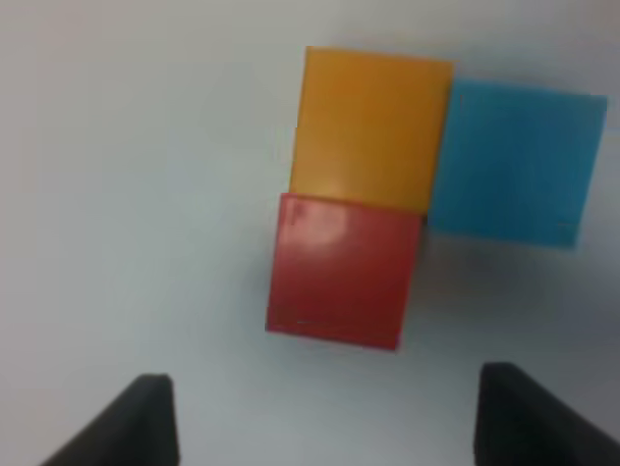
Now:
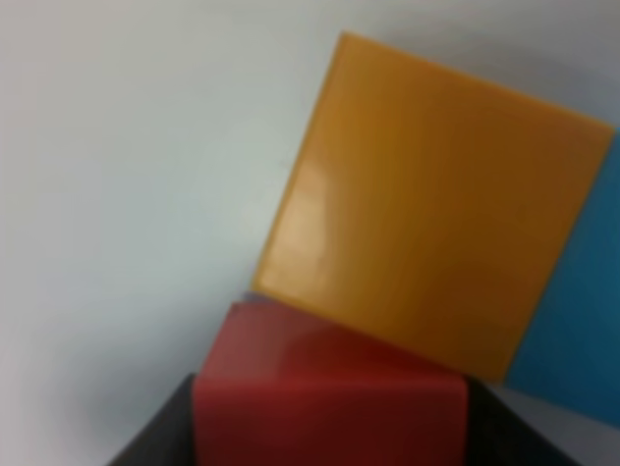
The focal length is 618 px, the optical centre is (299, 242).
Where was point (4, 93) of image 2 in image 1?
[83, 50]
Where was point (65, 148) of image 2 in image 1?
[125, 82]
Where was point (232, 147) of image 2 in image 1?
[232, 71]
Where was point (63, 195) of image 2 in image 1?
[125, 113]
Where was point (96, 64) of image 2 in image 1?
[141, 26]
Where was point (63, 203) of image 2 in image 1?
[125, 118]
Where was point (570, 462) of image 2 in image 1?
on the gripper
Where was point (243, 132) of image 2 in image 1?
[238, 60]
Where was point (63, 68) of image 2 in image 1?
[120, 30]
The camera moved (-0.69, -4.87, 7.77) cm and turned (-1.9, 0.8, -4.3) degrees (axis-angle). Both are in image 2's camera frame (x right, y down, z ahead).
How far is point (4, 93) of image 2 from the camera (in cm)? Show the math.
In image 1: (83, 50)
Lens distortion: small
Without the rotation = (83, 50) rotated by (1.9, -0.8, 4.3) degrees = (87, 10)
Parallax in x = 87 - 4 = 83 px
Pixels from centre = 87 - 299 = -212 px
Depth = (focal length * move right - pixels from centre * move ahead) / parallax = (618 * (-0.69) - (-212) * 7.77) / 83 = (-426.42 - (-1647.24)) / 83 = 1220.82 / 83 = 14.7 cm
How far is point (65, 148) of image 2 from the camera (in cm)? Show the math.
In image 1: (125, 82)
Lens distortion: small
Without the rotation = (125, 82) rotated by (1.9, -0.8, 4.3) degrees = (127, 46)
Parallax in y = 46 - 148 = -102 px
Pixels from centre = 46 - 242 = -196 px
Depth = (focal length * move down - pixels from centre * move ahead) / parallax = (618 * (-4.87) - (-196) * 7.77) / (-102) = (-3009.66 - (-1522.92)) / (-102) = -1486.74 / (-102) = 14.6 cm
